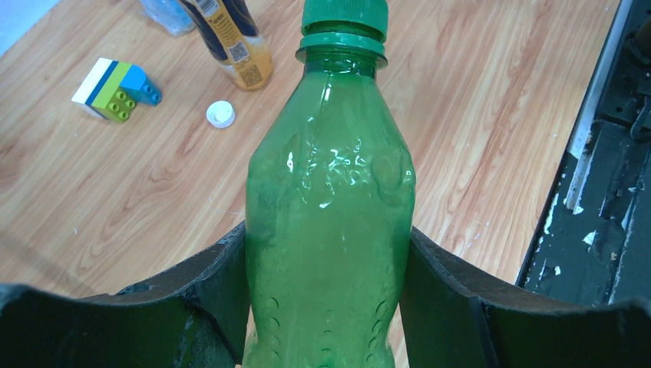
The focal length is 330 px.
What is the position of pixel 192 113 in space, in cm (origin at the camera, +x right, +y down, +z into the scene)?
(-16.4, -8.8, 39.0)

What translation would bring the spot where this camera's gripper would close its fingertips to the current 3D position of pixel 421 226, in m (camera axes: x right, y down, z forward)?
(0.086, 0.020, 0.164)

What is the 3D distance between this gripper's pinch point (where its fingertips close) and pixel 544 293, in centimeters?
23.8

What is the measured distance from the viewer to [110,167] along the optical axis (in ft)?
1.23

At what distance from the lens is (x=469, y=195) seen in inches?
12.56

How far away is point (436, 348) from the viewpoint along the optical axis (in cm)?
9.1

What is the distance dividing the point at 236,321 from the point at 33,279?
36.0cm

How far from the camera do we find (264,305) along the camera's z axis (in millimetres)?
108

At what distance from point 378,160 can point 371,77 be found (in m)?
0.03

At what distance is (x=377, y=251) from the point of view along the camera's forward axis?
0.10 m

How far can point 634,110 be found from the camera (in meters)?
0.33

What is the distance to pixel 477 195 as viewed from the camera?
31.9 cm

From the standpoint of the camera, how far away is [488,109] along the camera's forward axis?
1.152ft

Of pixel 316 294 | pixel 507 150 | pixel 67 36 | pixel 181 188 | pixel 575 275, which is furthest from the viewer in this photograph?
pixel 67 36

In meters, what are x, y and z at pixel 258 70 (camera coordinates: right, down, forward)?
(-0.080, -0.128, 0.360)

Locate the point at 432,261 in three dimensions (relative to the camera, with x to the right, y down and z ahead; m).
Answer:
(0.030, 0.022, 0.098)

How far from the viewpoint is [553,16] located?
0.39 metres

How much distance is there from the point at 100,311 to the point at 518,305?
6.7 centimetres

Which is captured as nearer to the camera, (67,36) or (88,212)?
(88,212)

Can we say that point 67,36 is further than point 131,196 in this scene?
Yes

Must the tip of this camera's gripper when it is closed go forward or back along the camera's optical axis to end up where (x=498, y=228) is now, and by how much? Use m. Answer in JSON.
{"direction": "forward", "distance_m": 0.156}

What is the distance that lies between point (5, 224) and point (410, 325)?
458 millimetres

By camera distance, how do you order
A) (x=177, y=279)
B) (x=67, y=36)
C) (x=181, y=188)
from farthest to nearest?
(x=67, y=36) → (x=181, y=188) → (x=177, y=279)

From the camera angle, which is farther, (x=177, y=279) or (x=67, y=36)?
(x=67, y=36)

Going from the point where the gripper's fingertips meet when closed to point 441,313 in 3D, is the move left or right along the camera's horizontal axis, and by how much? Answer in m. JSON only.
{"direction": "right", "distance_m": 0.031}

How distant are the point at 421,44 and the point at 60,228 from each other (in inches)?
17.88

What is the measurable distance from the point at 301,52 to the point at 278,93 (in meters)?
0.29
